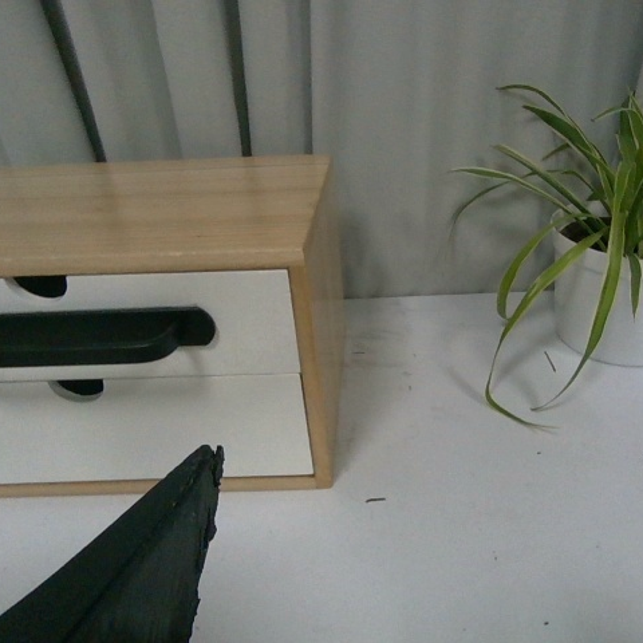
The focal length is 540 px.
left or right of the jaws: the handle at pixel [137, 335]
Tell me briefly. Answer: Confirmed: left.
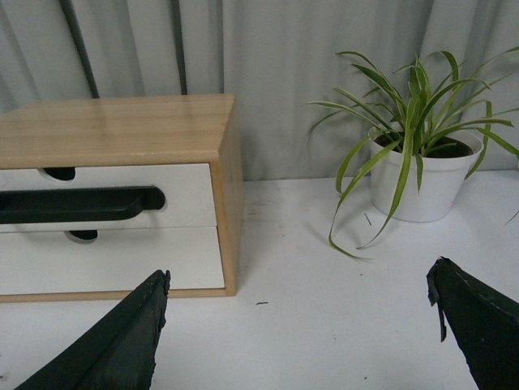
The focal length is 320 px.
left or right of the jaws: the drawer at pixel [40, 262]
Tell me briefly. Answer: Confirmed: left.
